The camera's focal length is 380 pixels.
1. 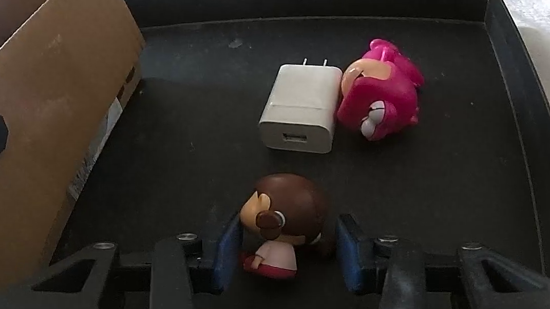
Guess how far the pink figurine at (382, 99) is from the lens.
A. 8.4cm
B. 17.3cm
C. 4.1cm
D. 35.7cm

B.

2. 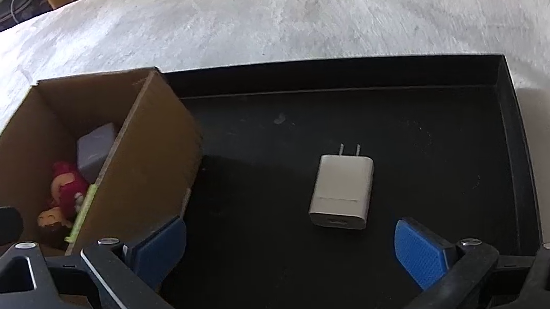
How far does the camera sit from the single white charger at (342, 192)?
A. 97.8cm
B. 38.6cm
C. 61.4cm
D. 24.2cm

D.

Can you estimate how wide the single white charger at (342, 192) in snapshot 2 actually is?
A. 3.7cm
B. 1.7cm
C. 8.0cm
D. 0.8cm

A.

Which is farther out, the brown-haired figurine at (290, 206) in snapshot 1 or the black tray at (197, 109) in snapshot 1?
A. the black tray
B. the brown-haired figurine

A.

